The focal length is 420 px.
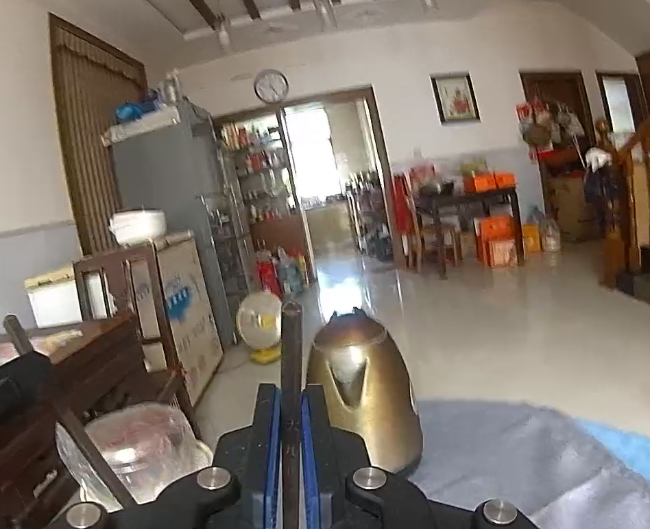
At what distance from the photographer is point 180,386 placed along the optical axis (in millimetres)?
1569

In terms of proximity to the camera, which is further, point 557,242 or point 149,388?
point 557,242

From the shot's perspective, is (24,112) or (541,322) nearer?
(24,112)

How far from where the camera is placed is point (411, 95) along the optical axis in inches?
170.20

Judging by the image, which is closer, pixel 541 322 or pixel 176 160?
pixel 541 322

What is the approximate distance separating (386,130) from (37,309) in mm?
3826

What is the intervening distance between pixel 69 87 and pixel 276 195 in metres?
2.628

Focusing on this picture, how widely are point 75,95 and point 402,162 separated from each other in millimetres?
3296

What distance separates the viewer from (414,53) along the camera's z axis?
165.91 inches

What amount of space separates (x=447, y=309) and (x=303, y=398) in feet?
9.922

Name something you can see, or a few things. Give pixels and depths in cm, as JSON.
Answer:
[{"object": "brass-coloured kettle", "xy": [365, 395], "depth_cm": 48.6}]

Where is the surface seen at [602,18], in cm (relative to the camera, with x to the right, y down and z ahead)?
(350.8, -305.2, 372.3)

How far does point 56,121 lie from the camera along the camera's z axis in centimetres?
210.9

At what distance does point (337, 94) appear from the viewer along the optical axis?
4.322 metres

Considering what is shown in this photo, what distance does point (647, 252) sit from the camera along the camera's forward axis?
95.17 inches

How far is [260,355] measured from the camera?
266.0cm

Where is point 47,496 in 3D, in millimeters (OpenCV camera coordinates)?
(-428, 363, 481)

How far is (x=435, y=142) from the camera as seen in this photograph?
4411 mm
